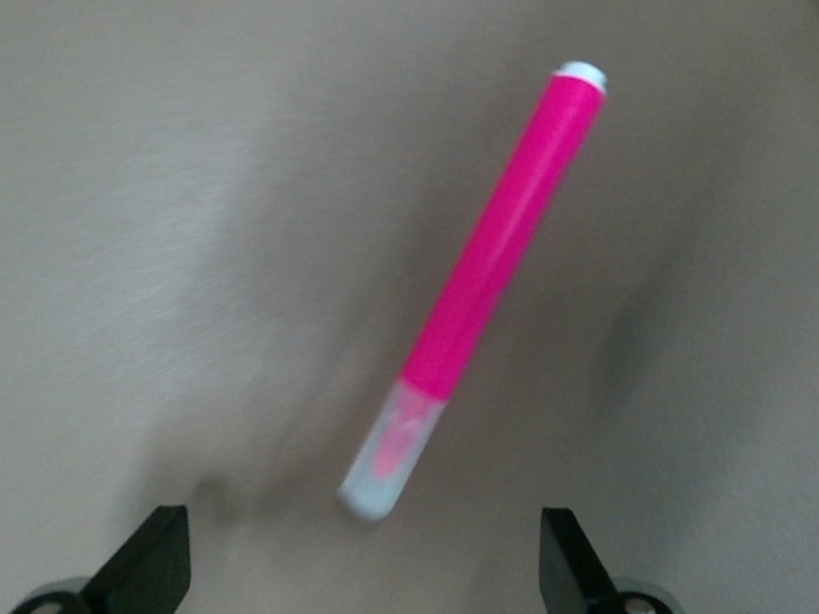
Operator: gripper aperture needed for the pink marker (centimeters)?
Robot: 1.4 cm
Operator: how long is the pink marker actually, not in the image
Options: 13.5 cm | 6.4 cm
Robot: 13.5 cm
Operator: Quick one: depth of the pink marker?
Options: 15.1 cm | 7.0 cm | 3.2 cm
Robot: 15.1 cm
